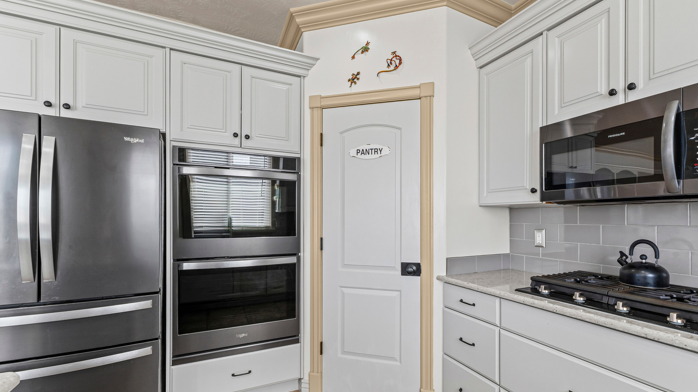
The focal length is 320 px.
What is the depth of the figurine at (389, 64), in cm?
212.4
